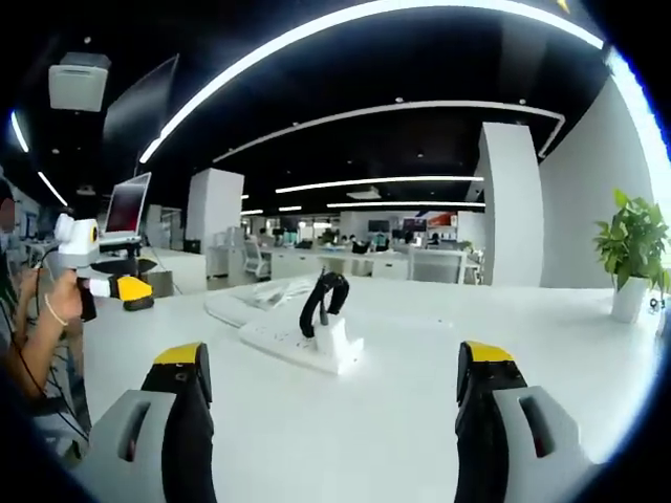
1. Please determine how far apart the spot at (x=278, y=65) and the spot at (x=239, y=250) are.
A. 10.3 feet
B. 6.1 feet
A
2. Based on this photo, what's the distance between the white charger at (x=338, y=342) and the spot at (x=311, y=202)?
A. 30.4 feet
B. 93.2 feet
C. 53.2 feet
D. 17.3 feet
D
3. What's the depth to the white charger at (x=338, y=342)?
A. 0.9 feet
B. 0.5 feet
A
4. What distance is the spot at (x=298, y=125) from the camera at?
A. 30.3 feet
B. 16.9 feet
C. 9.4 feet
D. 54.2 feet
C
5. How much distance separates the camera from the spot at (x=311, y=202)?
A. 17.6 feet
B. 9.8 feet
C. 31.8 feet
A
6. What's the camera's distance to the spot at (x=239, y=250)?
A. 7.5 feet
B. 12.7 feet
B
